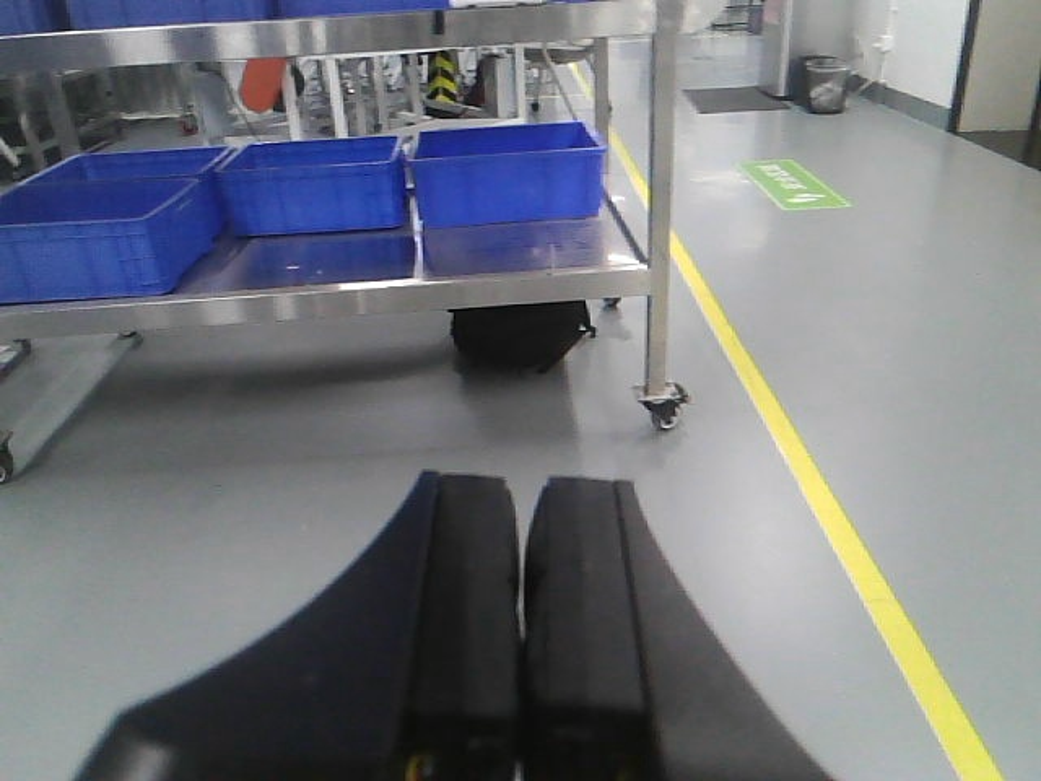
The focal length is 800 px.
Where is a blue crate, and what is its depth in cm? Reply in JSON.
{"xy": [511, 171], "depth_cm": 185.3}
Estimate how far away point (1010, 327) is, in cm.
213.4
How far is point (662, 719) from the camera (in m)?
0.072
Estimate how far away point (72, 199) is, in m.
1.865
